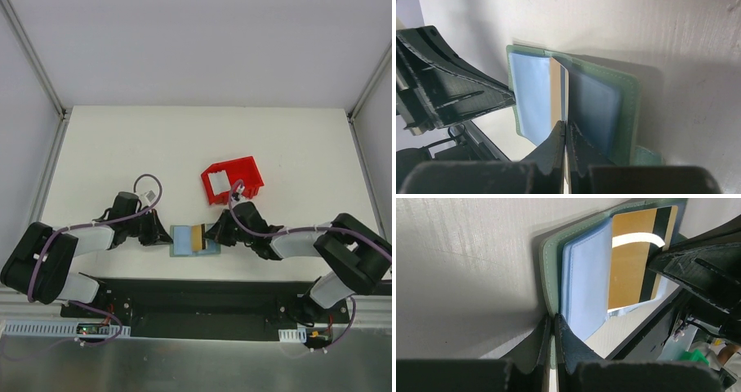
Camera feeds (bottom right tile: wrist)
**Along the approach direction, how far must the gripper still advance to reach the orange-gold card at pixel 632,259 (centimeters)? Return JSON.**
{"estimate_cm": 5.3}

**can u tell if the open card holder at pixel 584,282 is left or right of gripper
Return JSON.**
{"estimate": "right"}

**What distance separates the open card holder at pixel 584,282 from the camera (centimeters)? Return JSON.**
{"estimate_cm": 14.7}

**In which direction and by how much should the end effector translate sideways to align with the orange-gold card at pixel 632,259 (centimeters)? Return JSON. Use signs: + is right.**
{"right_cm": 6.2}

